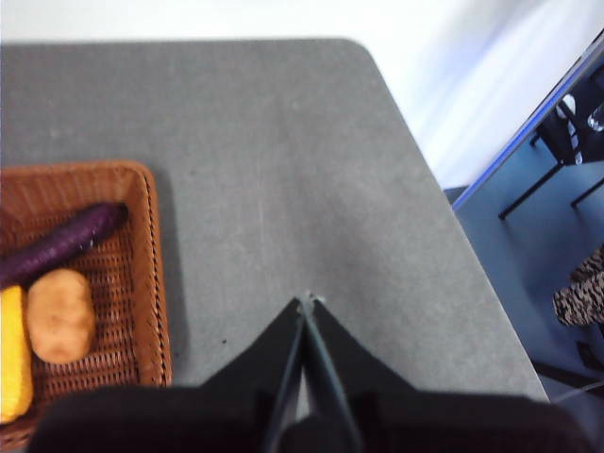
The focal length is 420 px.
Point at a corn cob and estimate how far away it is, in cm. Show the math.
Location: (12, 350)
Opposite edges: (16, 286), (16, 418)
Apparent size = 418 − 286 = 132 px
True size ≈ 12.4 cm
Distance from the camera = focal length × true size ÷ apparent size = 420 × 12.4 ÷ 132 = 39.5 cm
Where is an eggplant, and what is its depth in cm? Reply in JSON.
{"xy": [61, 243], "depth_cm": 44.8}
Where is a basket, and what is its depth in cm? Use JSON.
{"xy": [142, 274], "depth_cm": 47.1}
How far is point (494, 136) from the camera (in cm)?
138.4
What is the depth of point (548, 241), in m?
1.68
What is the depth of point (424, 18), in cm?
83.7
